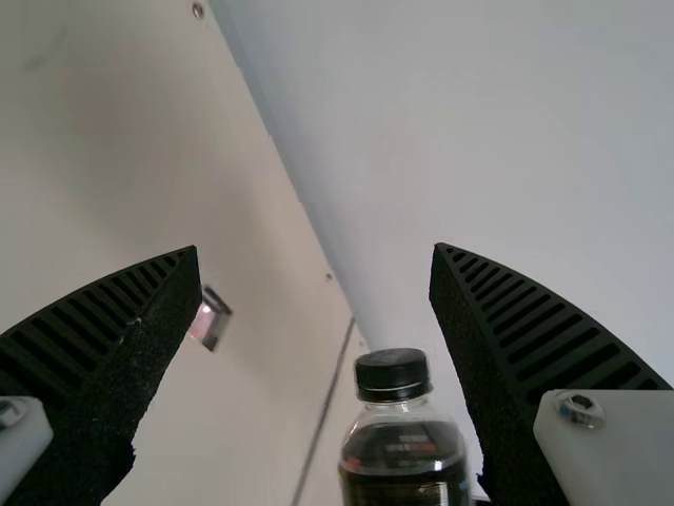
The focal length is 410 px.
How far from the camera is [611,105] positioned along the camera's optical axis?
0.423 metres

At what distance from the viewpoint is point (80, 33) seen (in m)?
0.285

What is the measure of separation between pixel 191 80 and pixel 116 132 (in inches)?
3.93

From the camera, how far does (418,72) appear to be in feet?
1.489

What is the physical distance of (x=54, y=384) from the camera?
76 millimetres

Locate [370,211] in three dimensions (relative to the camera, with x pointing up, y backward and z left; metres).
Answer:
(0.054, -0.638, -0.051)

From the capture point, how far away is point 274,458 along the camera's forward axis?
0.630 meters

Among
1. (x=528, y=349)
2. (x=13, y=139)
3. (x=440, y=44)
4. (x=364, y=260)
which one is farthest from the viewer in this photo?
(x=364, y=260)

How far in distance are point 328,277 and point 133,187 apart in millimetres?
453

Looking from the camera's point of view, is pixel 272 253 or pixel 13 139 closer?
pixel 13 139

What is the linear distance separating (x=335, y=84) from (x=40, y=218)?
33.5cm

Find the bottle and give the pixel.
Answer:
[405,463]

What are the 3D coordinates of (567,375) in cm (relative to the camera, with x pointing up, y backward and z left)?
(-2.5, -7.9, -4.4)

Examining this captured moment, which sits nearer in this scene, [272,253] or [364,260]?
[272,253]

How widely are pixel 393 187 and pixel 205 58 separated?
29.8cm

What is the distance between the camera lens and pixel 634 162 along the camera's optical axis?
467mm

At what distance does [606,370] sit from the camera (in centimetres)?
7.8

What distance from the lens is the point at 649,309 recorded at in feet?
2.064
